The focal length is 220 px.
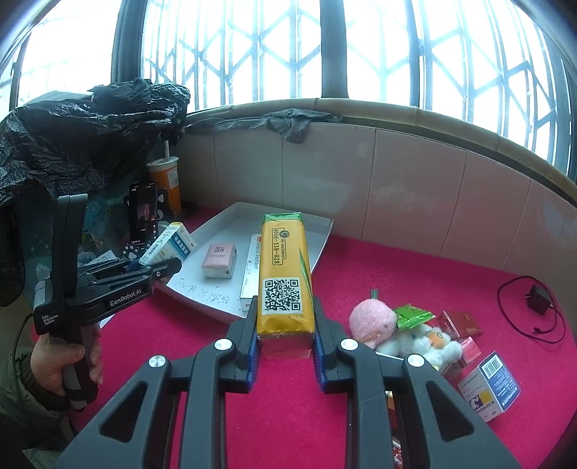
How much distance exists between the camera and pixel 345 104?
0.384 m

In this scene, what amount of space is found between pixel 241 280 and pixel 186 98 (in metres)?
0.507

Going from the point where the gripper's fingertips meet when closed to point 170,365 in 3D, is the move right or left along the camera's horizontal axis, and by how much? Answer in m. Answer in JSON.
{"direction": "left", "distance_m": 0.043}

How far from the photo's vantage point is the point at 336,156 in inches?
16.67

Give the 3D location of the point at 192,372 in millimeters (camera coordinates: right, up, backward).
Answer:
(-31, -43, -62)

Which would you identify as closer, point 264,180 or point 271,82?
point 264,180

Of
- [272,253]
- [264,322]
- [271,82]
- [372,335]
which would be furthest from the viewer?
[271,82]

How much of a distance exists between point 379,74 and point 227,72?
0.516 metres

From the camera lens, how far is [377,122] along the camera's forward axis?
0.381 m

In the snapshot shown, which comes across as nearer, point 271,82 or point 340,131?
point 340,131

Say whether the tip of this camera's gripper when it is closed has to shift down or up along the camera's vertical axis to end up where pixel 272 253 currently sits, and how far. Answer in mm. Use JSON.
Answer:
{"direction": "up", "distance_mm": 32}

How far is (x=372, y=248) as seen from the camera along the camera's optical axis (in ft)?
1.514

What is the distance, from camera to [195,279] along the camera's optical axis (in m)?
0.373

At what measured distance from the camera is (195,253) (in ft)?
1.441

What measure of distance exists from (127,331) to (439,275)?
0.579 m

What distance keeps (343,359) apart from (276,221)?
82mm

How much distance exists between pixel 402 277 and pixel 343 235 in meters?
0.177

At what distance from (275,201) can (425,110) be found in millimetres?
408

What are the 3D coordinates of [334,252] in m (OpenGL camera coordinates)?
(0.101, -0.016, -0.451)

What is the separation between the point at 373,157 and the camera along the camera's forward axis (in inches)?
15.56

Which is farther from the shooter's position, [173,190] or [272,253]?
[173,190]

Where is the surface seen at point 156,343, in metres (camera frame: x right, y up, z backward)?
(-0.187, -0.143, -0.259)

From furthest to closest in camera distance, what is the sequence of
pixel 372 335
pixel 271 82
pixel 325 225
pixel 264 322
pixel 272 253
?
pixel 271 82 → pixel 325 225 → pixel 372 335 → pixel 272 253 → pixel 264 322

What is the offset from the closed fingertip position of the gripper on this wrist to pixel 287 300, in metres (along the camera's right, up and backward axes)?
(0.000, 0.013, 0.035)

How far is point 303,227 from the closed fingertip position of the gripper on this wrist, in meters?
0.047

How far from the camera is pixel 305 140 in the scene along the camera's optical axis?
0.431 m

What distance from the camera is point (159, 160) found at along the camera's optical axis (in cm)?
48.9
